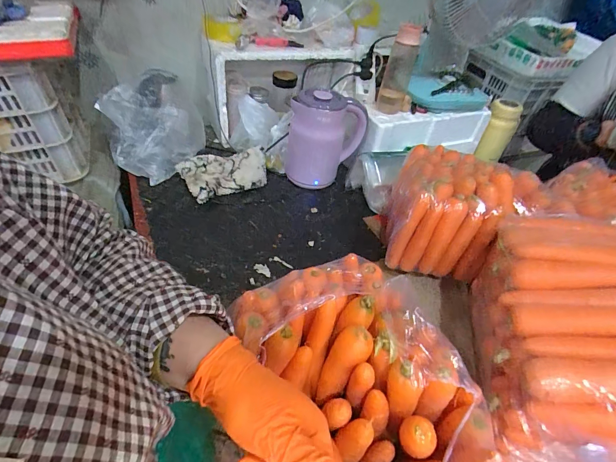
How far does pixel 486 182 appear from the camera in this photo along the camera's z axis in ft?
2.087

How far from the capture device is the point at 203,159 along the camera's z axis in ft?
2.953

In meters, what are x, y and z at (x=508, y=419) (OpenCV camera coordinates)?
(0.244, 0.230, 0.405)

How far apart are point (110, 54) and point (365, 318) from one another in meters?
0.986

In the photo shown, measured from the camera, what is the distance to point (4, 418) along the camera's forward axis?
14.8cm

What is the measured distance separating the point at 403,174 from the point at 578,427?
22.00 inches

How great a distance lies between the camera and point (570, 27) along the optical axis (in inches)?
49.14

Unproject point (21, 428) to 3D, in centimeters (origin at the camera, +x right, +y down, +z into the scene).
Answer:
(-13.0, 8.9, 15.0)

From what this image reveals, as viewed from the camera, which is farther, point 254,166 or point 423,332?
point 254,166

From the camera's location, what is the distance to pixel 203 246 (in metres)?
0.755

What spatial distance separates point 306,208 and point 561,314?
0.596 meters

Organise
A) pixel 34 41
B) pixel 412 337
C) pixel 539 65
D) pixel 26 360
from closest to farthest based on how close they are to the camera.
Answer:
1. pixel 26 360
2. pixel 412 337
3. pixel 34 41
4. pixel 539 65

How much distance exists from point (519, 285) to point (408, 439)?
0.846ft

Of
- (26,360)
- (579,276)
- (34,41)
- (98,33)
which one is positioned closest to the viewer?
(26,360)

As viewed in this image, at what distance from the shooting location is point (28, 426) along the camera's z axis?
15.2 centimetres

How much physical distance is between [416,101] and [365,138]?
18.0cm

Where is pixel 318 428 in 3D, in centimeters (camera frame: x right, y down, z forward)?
(0.8, 14.5, 24.3)

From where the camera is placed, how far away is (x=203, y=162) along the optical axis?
897 millimetres

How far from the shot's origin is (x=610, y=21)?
4.811ft

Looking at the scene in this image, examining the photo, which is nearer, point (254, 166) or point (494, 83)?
point (254, 166)

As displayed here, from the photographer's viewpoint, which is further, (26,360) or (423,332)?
(423,332)

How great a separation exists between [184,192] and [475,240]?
697mm

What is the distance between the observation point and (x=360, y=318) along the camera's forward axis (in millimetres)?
409
